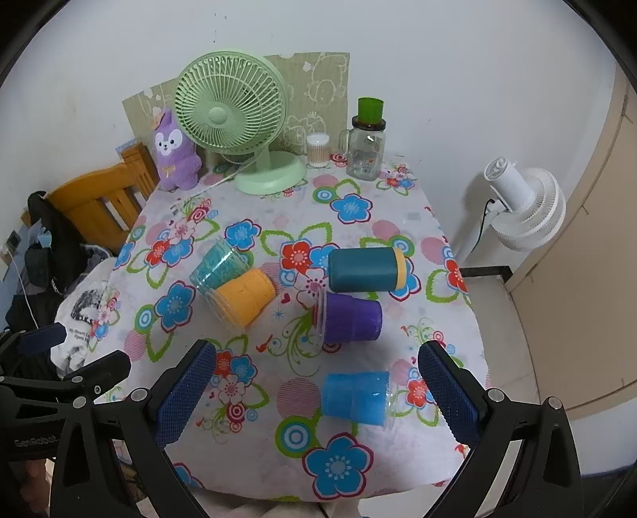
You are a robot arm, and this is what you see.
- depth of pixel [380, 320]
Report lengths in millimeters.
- 288 millimeters
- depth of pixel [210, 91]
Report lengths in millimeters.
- 279 millimeters
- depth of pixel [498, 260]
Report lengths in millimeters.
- 1107 millimeters
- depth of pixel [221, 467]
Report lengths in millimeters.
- 226 millimeters
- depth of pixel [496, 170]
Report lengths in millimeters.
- 495 millimeters
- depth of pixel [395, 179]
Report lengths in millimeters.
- 534 millimeters
